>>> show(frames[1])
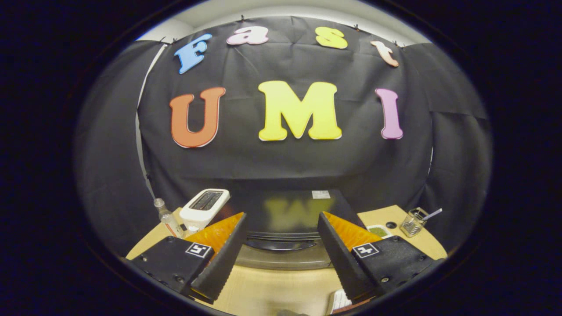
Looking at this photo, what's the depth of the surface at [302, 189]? 58.3 cm
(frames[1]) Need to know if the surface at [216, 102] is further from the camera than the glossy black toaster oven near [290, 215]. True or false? true
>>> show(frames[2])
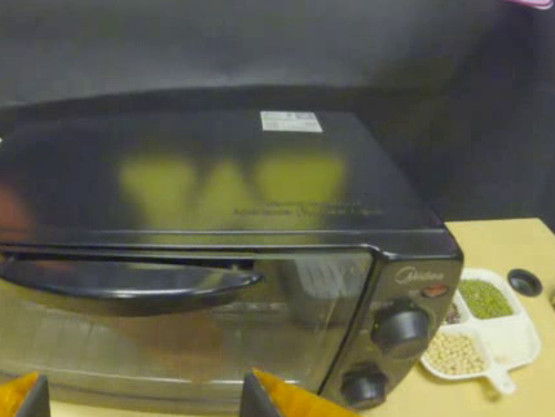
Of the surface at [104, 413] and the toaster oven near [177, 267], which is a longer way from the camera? the surface at [104, 413]
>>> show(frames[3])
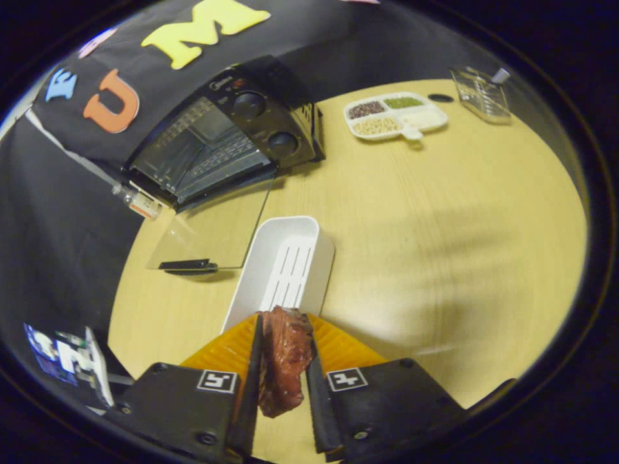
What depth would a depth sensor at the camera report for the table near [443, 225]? 16.4 cm
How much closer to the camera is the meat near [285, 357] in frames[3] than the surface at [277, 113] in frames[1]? 46.7 cm
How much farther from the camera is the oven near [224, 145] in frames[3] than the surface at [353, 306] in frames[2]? 18.7 cm
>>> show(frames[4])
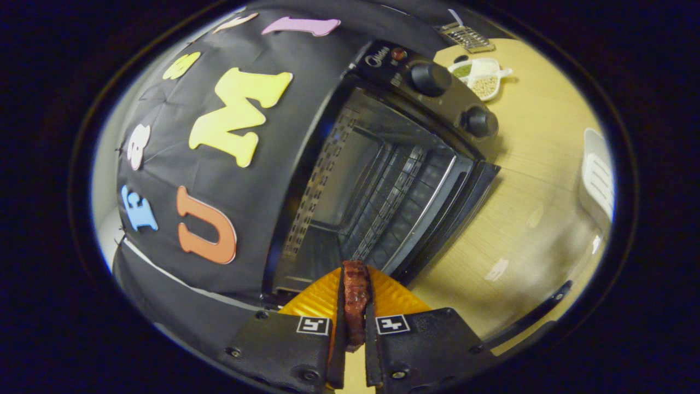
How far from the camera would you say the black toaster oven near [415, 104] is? 11.6 cm
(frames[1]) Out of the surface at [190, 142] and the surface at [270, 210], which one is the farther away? the surface at [190, 142]
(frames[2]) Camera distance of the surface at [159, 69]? 49.3 cm
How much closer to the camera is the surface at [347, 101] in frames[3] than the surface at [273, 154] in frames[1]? 18.9 cm
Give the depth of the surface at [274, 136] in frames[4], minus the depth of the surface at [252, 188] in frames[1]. -13.1 cm
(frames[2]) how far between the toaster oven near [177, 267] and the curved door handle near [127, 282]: 2.5 cm
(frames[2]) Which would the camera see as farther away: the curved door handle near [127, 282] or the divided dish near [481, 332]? the divided dish
